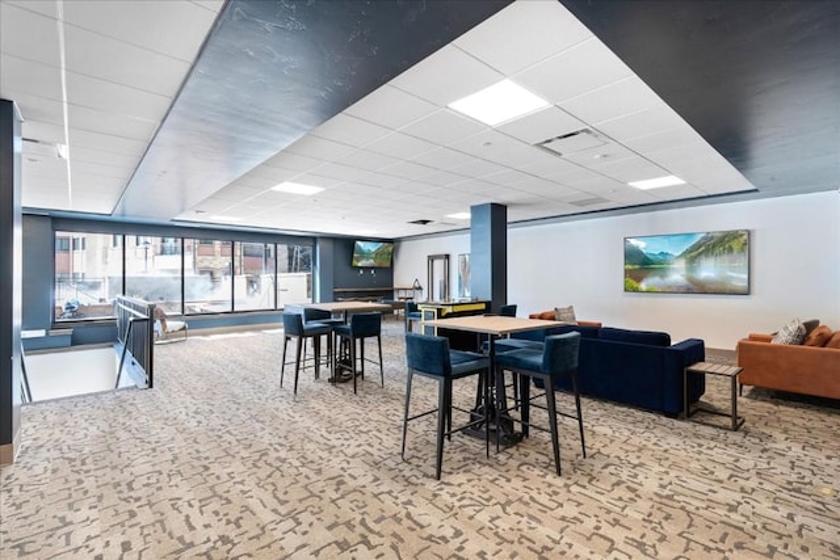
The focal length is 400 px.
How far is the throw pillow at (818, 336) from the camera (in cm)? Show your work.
Edges: (825, 325), (812, 347)
Physical size ≈ 27.5 cm
Size in the image = √((825 − 812)² + (347 − 325)²) = 26 px
Depth = focal length × physical size / size in the image = 400 × 27.5 / 26 = 423.1 cm
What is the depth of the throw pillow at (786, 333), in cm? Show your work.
Edges: (774, 333), (806, 333)
Physical size ≈ 34.9 cm
Size in the image = 806 − 774 = 32 px
Depth = focal length × physical size / size in the image = 400 × 34.9 / 32 = 436.2 cm
